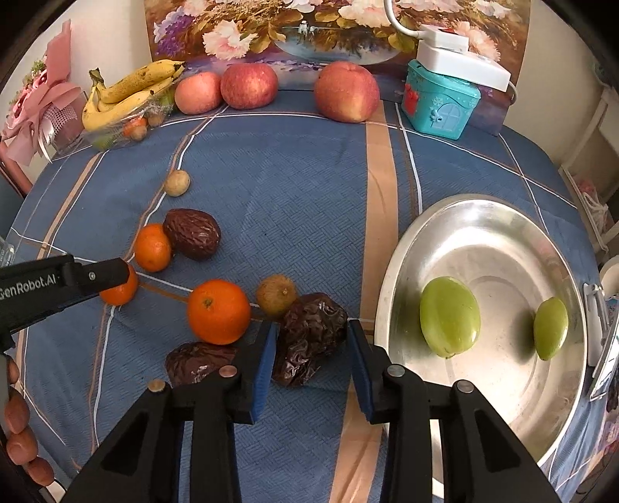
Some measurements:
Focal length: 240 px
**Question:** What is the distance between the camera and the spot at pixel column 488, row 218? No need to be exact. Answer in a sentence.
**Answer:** The spot at pixel column 488, row 218 lies at roughly 16 cm from the camera.

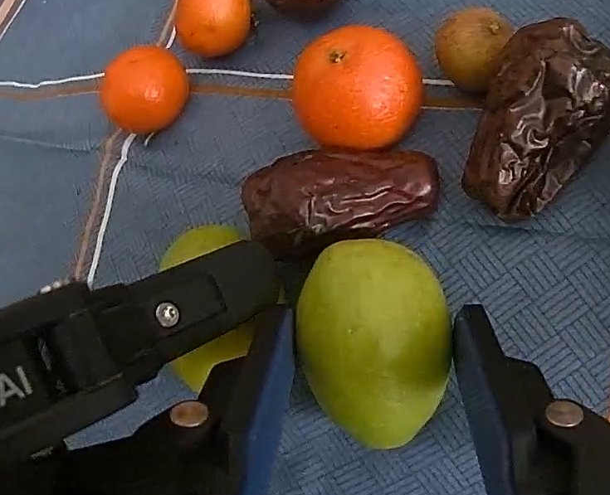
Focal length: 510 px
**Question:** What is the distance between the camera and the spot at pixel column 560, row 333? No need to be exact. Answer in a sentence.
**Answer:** The spot at pixel column 560, row 333 lies at roughly 12 cm from the camera.

